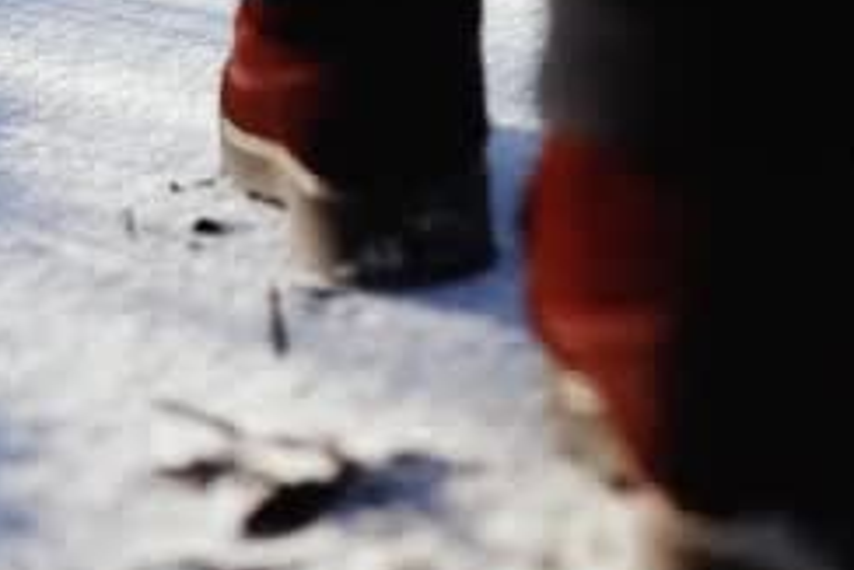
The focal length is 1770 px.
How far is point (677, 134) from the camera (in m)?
0.537
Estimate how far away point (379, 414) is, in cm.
66.7
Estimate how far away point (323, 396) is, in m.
0.679
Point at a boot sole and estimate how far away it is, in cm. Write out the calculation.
Position in the image: (358, 222)
Edge pixels: (222, 169), (491, 267)
Span in the image = √((491 - 222)² + (267 - 169)²) = 286 px
True span ≈ 12.0 cm
Distance from the camera = focal length × true span / span in the image = 1770 × 12.0 / 286 = 74.3 cm
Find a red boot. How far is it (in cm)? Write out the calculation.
Position in the image: (362, 152)
Edge pixels: (232, 54), (491, 253)
Span in the image = √((491 - 232)² + (253 - 54)²) = 327 px
True span ≈ 13.5 cm
Distance from the camera = focal length × true span / span in the image = 1770 × 13.5 / 327 = 73.1 cm
